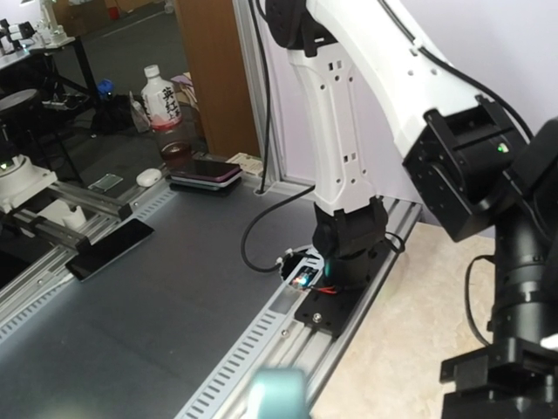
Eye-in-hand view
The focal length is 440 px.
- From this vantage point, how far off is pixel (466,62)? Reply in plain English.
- Pixel (466,62) sits 22.9 inches from the camera.
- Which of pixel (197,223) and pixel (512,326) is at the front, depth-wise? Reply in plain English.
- Of pixel (197,223) and pixel (512,326), the one in front from the camera's view is pixel (512,326).
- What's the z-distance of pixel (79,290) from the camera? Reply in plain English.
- Along the camera's viewing axis, pixel (79,290) is 27.6 inches out.
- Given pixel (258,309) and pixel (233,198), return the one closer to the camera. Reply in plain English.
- Between pixel (258,309) and pixel (233,198), the one that comes first in depth is pixel (258,309).
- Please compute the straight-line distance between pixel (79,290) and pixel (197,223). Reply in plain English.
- The vector from pixel (79,290) to pixel (197,223) has a length of 9.4 inches.
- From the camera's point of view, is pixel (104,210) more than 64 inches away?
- no
